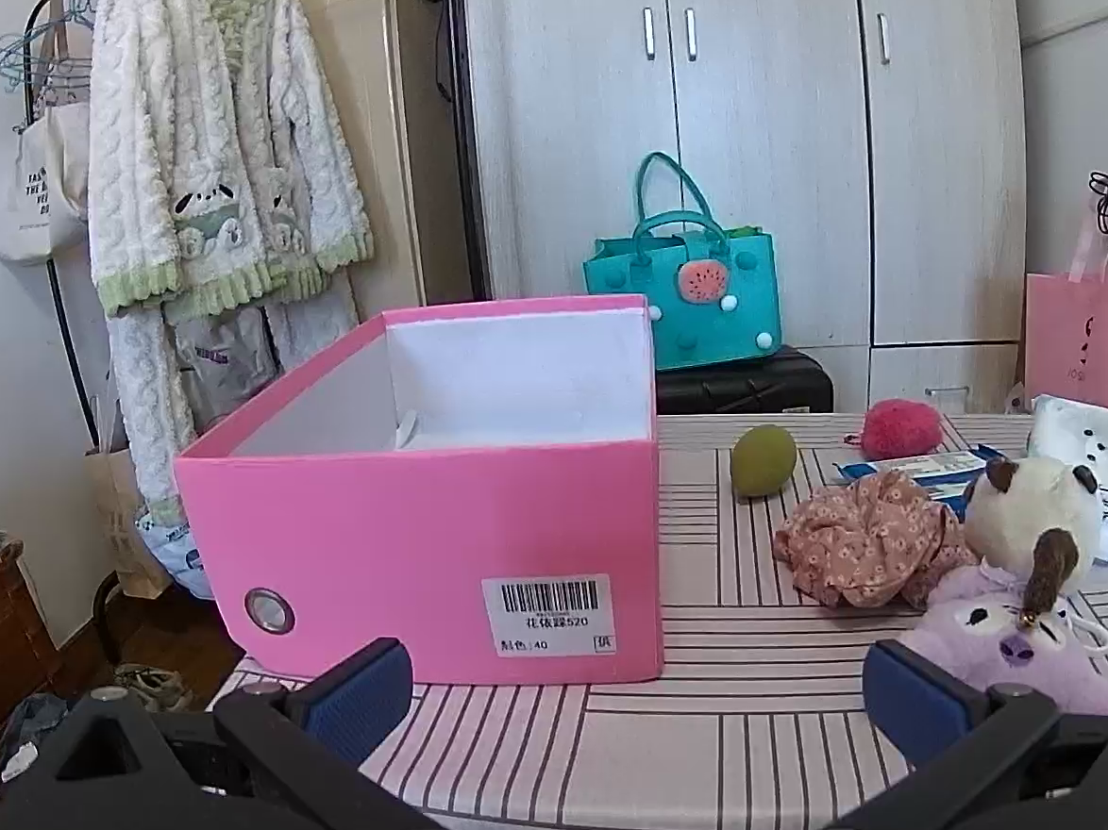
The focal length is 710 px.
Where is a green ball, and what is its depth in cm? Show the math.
Position in the image: (762, 459)
Edges: (763, 425), (763, 498)
Apparent size = 498 − 425 = 73 px
Physical size ≈ 4.7 cm
Distance = focal length × physical size / apparent size = 710 × 4.7 / 73 = 45.7 cm
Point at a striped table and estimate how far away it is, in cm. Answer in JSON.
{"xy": [722, 750], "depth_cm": 25.5}
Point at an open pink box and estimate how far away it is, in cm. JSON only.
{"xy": [439, 552], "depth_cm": 26.2}
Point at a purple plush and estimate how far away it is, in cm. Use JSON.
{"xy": [1019, 655], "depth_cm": 23.5}
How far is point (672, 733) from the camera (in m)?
0.266
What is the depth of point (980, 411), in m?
1.365
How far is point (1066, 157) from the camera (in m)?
1.027
